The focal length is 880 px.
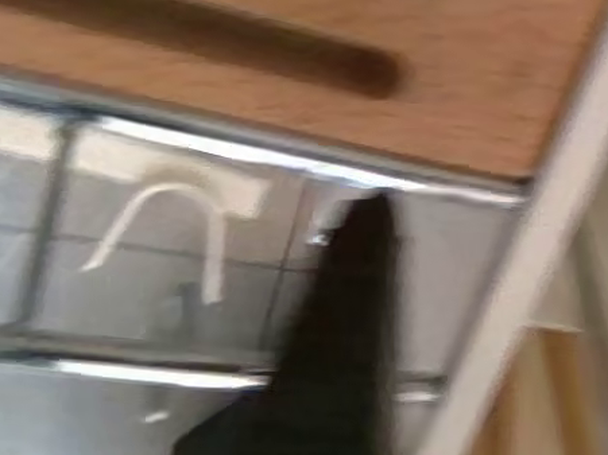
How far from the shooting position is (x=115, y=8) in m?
0.132

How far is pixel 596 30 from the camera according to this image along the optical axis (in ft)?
0.441

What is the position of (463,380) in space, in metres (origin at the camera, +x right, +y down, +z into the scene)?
(0.029, 0.028, 0.160)

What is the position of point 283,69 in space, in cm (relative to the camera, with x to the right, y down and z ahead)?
(-0.3, -2.3, 13.4)

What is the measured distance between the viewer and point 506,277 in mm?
150

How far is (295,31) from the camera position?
0.135 meters

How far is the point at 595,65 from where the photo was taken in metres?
0.133

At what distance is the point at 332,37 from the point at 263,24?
0.011 m

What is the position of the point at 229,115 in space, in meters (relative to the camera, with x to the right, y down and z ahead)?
(-0.010, -0.017, 0.136)

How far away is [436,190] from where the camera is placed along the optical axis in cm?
14.4

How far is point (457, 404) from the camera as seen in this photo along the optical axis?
0.537 feet

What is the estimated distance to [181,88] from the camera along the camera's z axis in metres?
0.133

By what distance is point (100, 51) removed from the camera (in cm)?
13.0
